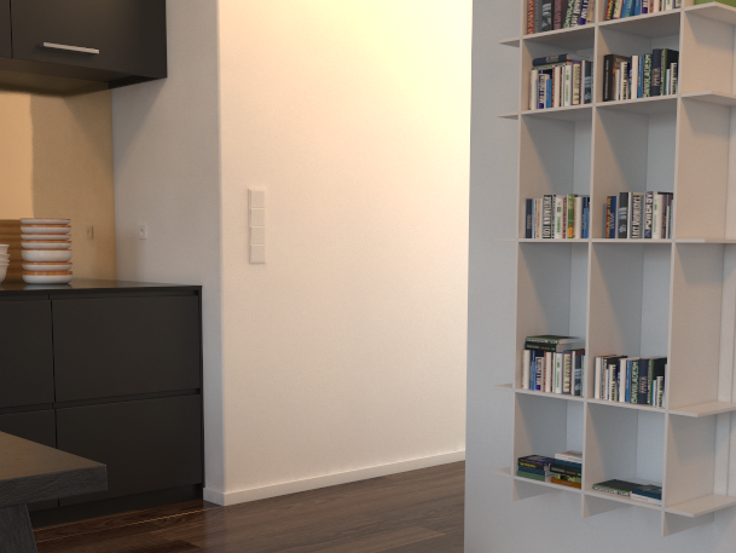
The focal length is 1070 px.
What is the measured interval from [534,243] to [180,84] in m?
2.11

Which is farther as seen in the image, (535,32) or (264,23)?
(264,23)

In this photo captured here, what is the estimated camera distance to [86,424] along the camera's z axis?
406 cm

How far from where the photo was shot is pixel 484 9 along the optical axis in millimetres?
3210

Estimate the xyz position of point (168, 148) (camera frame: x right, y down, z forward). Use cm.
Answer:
(-83, -53, 455)

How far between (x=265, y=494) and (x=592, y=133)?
7.87ft

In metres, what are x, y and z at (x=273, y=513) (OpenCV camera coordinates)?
(-0.37, 0.94, 4.17)

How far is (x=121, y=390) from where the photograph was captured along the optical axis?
4.16 m

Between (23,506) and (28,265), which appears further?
(28,265)

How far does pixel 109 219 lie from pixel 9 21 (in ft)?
3.47

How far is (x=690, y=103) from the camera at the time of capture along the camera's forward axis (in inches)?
97.7

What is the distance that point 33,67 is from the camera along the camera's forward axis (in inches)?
176

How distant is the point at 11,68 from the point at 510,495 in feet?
9.39

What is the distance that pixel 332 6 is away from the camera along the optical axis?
15.2ft

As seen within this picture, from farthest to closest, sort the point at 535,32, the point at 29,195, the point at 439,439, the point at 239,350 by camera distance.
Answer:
the point at 439,439
the point at 29,195
the point at 239,350
the point at 535,32

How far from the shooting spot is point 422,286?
16.4 feet

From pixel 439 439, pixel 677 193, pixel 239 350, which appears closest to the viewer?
pixel 677 193

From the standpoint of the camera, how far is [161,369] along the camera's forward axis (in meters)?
4.27

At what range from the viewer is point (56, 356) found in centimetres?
398

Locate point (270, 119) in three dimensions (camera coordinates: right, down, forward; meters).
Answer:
(-0.39, -0.63, 4.42)

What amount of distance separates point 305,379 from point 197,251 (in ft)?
2.31

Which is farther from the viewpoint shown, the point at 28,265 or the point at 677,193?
the point at 28,265

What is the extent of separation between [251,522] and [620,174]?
6.86ft
